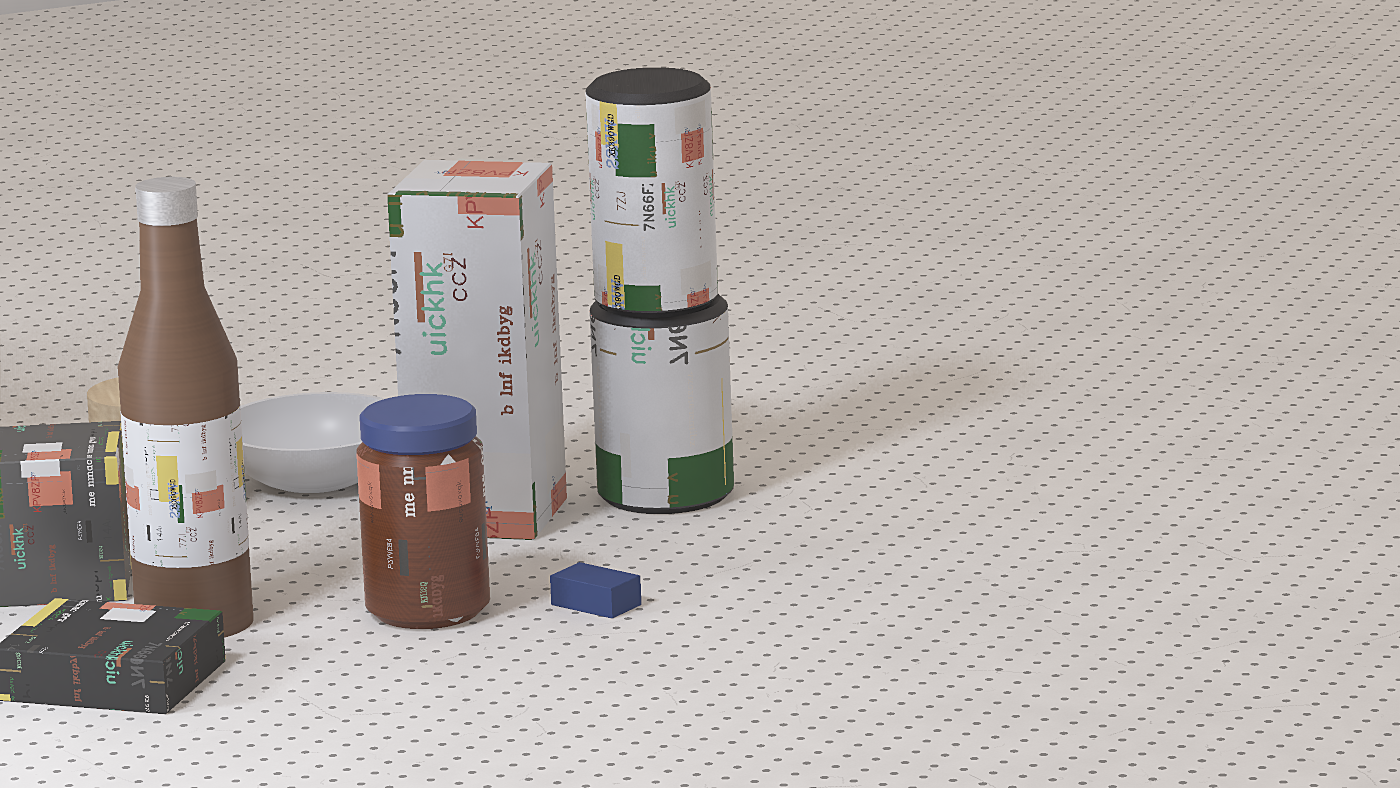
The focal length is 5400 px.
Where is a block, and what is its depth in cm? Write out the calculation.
Pixel: (595, 590)
Edge pixels: (550, 580), (640, 600)
Apparent size = sqrt((640 - 550)^2 + (600 - 580)^2) = 92 px
Actual size: about 4.7 cm
Depth = focal length * actual size / apparent size = 5400 * 4.7 / 92 = 275.9 cm
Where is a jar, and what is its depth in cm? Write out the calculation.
Pixel: (422, 511)
Edge pixels: (416, 394), (429, 628)
Apparent size = sqrt((429 - 416)^2 + (628 - 394)^2) = 234 px
Actual size: about 11.9 cm
Depth = focal length * actual size / apparent size = 5400 * 11.9 / 234 = 274.6 cm
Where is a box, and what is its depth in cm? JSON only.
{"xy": [111, 655], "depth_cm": 262.7}
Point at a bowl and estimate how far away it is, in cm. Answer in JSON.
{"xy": [304, 440], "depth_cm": 300.0}
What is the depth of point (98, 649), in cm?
263.6
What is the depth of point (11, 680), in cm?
264.5
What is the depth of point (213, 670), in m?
2.678
